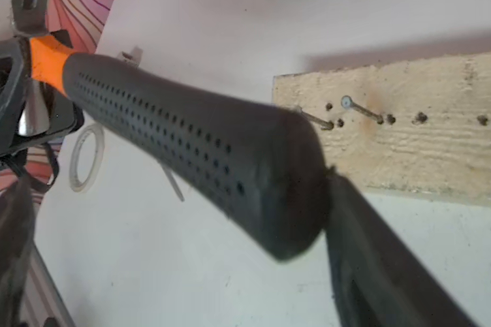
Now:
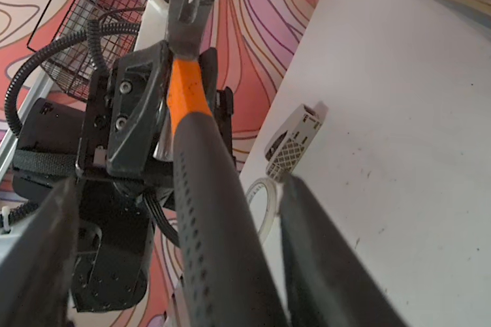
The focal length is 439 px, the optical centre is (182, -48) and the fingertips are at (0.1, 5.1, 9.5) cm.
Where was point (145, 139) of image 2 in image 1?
[12, 120]
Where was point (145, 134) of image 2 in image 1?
[12, 117]
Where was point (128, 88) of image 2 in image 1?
out of view
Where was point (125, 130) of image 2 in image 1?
out of view
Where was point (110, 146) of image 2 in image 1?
out of view
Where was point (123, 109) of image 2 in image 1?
out of view
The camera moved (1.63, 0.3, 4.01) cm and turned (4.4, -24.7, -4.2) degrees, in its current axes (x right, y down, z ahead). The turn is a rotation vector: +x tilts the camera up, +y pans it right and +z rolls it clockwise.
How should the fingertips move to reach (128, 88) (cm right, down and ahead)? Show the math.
Match in image 1: out of view, so can't triangulate
Estimated depth ≈ 28.0 cm
Right of the camera ≈ -3.4 cm
Down from the camera ≈ 8.1 cm
From the fingertips = (right, down, depth) − fingertips = (-3.4, 8.1, 28.0) − (0.1, 5.1, 9.5) = (-3.5, 3.0, 18.5) cm
If I closed now, would that point be between the fingertips? no
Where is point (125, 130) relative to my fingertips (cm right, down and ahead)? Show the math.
Match in image 1: out of view, so can't triangulate
Estimated depth ≈ 25.5 cm
Right of the camera ≈ -3.3 cm
Down from the camera ≈ 9.7 cm
From the fingertips = (right, down, depth) − fingertips = (-3.3, 9.7, 25.5) − (0.1, 5.1, 9.5) = (-3.4, 4.6, 16.0) cm
If I closed now, would that point be between the fingertips? no
